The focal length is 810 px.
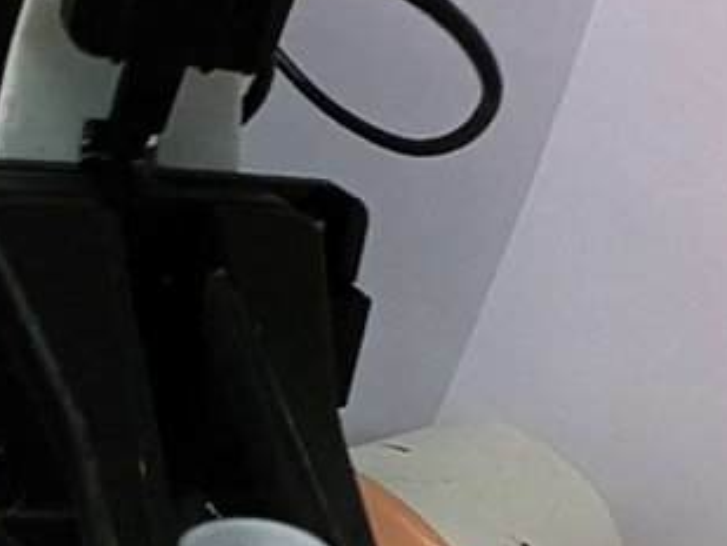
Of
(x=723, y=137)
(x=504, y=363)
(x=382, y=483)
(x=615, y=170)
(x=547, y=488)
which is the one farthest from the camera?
(x=504, y=363)

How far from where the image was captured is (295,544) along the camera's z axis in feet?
0.297

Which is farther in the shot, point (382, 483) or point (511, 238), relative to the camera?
point (511, 238)

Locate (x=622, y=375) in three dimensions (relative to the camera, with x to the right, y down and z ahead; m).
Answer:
(0.252, 0.098, 0.756)

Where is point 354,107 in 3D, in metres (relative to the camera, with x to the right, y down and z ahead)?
(-0.008, -0.161, 0.779)

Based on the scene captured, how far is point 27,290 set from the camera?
0.105 m

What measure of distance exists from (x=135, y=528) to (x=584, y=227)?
0.789 metres

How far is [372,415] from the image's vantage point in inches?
38.35

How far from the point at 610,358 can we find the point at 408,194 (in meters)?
0.269

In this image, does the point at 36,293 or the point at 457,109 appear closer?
the point at 36,293

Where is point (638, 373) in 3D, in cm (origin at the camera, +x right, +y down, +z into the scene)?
(26.3, 9.3, 73.9)

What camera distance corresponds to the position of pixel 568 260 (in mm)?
843

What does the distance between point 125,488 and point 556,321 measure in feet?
2.598

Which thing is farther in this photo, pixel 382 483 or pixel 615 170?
pixel 615 170

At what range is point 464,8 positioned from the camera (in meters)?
0.778

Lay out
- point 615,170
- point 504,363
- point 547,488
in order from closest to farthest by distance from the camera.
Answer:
1. point 547,488
2. point 615,170
3. point 504,363

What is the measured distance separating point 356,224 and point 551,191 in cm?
74.9

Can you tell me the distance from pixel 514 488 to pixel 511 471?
17mm

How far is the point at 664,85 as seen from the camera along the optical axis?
746mm

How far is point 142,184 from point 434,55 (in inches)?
27.30

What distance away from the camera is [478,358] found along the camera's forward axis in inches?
37.63

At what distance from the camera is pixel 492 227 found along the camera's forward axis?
0.917 metres

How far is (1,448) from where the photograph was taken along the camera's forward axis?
124 millimetres
